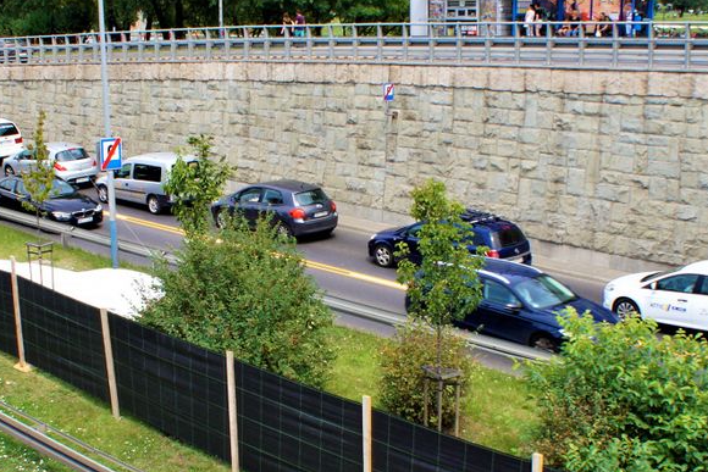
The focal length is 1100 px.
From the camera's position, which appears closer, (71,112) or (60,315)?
(60,315)

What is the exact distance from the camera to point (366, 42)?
3519cm

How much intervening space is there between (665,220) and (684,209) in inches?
22.8

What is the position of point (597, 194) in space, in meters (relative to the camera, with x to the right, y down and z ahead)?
(6.26, -1.05, 28.55)

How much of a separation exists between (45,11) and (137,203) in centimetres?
3100

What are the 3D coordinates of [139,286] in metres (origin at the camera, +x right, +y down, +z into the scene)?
(-3.94, 0.93, 20.26)

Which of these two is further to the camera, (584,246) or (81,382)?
(584,246)

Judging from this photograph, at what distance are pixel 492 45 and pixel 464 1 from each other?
1151 centimetres

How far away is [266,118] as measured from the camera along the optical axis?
38.7 meters

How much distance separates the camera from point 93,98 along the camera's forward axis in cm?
4868

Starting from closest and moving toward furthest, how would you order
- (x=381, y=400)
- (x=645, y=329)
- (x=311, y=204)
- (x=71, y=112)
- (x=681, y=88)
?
(x=645, y=329)
(x=381, y=400)
(x=681, y=88)
(x=311, y=204)
(x=71, y=112)

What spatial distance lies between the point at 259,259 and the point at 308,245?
13158mm

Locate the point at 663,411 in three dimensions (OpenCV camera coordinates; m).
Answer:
(3.80, 2.16, 13.47)

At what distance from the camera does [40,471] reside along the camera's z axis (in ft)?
51.0

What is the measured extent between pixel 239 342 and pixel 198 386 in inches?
61.7

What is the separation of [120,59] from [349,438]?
1407 inches

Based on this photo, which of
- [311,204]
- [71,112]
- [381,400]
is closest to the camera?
[381,400]

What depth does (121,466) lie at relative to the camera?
1525cm

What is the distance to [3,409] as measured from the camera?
17684mm

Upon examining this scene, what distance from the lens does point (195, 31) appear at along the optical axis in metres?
44.3

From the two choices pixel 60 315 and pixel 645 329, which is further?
pixel 60 315

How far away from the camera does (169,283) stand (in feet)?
59.5

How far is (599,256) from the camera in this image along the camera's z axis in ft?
94.1
